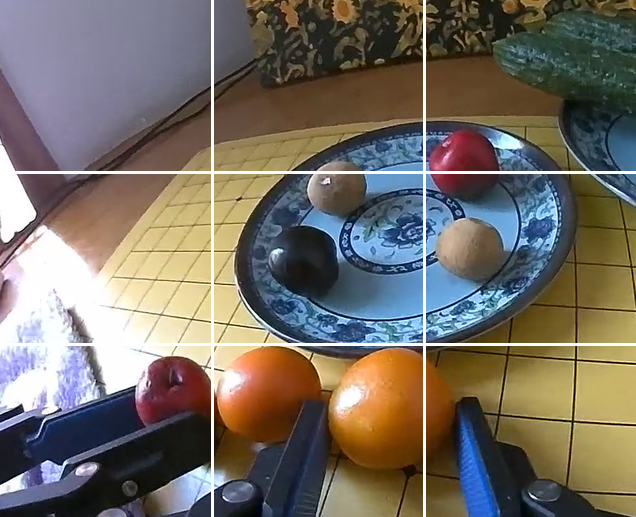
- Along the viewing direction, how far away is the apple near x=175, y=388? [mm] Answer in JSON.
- {"result_mm": 135}
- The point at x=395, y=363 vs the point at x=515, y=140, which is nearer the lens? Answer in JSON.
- {"result": "point at x=395, y=363"}
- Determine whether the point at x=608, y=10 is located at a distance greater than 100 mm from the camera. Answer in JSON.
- {"result": true}
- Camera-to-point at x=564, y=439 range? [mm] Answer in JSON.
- {"result_mm": 102}
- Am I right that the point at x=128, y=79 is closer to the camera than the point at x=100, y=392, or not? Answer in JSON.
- {"result": false}
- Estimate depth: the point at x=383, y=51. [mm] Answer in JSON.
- {"result_mm": 365}
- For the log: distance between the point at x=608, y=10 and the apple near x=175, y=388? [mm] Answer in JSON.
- {"result_mm": 414}
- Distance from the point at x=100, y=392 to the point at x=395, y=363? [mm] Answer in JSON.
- {"result_mm": 150}
